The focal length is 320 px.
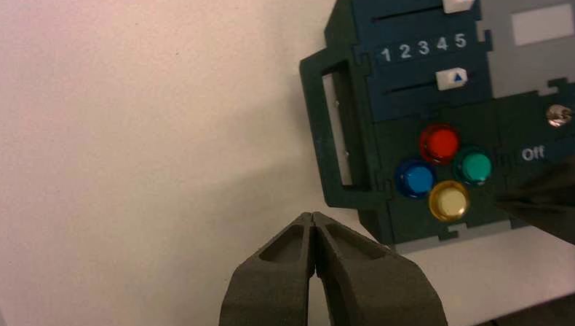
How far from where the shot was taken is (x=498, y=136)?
252 mm

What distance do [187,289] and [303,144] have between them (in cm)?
20.2

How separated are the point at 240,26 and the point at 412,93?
187 mm

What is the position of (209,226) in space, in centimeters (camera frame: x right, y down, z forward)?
(-8.4, 6.8, 33.9)

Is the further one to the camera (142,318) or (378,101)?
(142,318)

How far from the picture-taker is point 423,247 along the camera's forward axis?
0.844 ft

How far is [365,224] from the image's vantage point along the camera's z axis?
0.964 ft

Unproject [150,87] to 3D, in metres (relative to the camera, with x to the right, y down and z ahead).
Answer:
(-0.142, -0.078, 0.329)

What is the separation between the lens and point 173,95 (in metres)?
0.330

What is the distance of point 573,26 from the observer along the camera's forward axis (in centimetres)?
24.9

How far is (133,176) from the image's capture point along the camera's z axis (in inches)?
13.18

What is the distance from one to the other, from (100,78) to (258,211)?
214 millimetres

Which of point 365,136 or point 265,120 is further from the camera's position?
point 265,120

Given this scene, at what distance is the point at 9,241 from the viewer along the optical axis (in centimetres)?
33.6

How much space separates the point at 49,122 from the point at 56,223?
10.7cm

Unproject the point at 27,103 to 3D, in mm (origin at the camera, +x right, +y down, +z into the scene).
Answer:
(-269, -61, 328)

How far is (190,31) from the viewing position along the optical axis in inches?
12.86

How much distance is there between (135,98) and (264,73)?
0.137m

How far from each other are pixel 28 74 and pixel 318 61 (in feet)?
0.989

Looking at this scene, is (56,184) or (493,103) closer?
(493,103)

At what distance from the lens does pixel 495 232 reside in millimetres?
258
